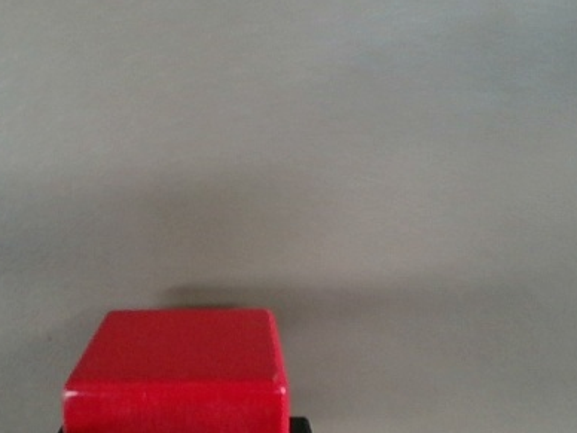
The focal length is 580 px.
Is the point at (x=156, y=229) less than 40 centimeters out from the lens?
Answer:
yes
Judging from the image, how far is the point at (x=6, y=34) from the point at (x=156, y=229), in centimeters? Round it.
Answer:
7 centimeters
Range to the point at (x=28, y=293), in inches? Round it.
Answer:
7 inches
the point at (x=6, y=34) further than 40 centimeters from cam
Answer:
no
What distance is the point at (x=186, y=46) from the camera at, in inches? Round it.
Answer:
7 inches
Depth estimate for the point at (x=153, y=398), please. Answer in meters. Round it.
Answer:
0.12 meters
